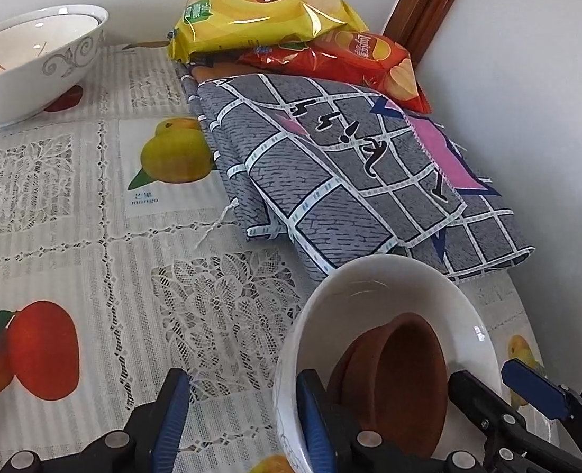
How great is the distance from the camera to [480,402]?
0.12 metres

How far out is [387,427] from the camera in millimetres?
126

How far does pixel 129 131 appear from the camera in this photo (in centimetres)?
21.5

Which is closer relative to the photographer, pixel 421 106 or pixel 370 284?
pixel 370 284

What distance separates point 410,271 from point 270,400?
3.74 inches

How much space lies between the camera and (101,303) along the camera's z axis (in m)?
0.14

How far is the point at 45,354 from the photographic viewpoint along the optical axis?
0.12 meters

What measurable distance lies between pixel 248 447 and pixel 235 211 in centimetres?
13.6

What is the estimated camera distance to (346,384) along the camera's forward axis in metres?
0.12

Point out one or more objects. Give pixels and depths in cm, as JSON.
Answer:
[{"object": "folded grey checked cloth", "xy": [353, 171], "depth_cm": 22.1}, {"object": "large white bowl", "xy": [19, 65], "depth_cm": 14.0}]

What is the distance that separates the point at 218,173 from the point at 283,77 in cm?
9.9

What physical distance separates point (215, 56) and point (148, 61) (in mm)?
73

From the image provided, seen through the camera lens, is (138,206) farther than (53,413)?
Yes

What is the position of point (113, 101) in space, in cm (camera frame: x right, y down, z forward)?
(-14.8, -12.7, 24.0)

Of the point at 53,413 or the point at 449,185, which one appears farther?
the point at 449,185

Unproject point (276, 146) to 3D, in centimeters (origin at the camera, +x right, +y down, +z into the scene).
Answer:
(-0.7, -5.0, 17.7)

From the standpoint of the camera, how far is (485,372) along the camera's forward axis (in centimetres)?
13.9

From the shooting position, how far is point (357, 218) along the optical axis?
0.15 meters
